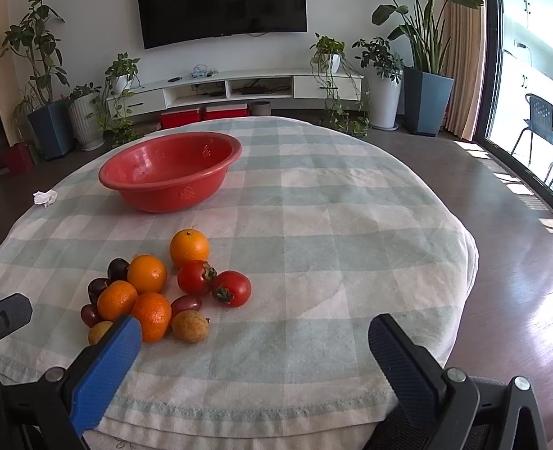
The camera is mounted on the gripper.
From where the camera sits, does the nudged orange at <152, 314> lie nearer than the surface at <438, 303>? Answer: Yes
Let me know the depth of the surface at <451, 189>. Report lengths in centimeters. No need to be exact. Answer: 135 centimeters
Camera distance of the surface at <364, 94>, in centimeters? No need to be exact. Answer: 191 centimeters
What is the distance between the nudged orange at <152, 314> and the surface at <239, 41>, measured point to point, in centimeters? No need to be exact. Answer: 235 centimeters
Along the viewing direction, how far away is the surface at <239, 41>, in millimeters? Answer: 1906 millimeters
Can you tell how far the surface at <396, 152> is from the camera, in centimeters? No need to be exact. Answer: 170 centimeters
